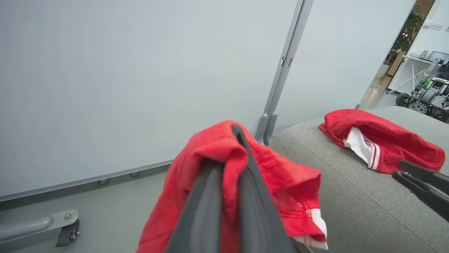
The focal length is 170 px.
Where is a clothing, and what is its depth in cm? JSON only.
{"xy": [384, 144], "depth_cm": 38.7}
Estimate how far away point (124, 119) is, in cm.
49.8
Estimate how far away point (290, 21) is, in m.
0.630
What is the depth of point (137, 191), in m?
0.608
